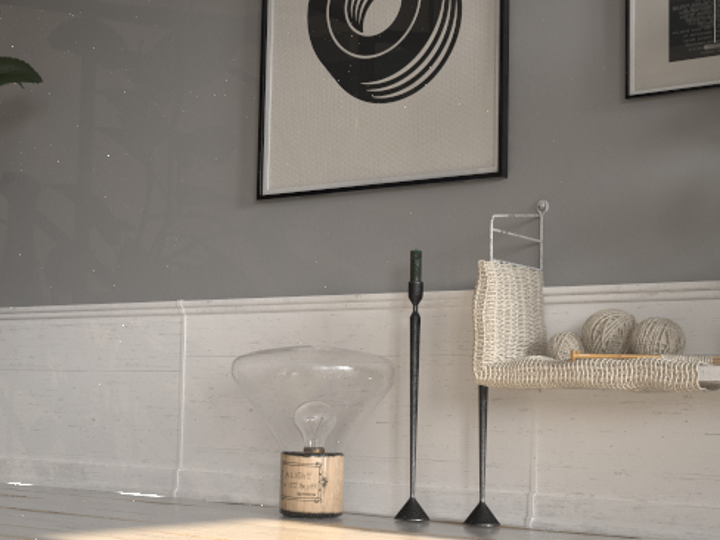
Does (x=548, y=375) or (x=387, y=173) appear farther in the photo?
(x=387, y=173)

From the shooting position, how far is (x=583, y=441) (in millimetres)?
3235

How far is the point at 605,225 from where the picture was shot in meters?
3.26

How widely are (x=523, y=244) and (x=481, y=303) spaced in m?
0.32

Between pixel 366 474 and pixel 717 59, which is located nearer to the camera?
pixel 717 59

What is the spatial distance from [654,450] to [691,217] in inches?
21.9

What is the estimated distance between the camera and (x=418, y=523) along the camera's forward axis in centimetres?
329

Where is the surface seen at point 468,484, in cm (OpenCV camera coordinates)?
(28, 56, 340)

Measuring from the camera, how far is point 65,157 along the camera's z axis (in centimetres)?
438

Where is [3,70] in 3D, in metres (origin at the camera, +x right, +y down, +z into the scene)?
(-1.14, -0.64, 4.10)

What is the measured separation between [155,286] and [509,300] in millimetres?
1381

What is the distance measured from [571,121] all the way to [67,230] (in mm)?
1830

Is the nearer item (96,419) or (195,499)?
(195,499)

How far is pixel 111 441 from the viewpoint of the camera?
13.5 ft

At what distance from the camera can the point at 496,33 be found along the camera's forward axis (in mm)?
3458

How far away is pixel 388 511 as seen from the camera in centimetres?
349

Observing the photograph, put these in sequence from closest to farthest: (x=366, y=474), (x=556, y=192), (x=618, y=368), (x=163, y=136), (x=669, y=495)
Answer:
(x=618, y=368)
(x=669, y=495)
(x=556, y=192)
(x=366, y=474)
(x=163, y=136)

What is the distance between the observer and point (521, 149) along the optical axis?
341cm

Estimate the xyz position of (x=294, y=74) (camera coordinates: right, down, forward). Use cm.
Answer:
(-19, -57, 382)

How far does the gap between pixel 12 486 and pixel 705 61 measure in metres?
2.49

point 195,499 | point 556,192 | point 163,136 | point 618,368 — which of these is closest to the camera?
point 618,368

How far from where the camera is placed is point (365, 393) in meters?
3.26

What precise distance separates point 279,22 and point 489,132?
81 centimetres
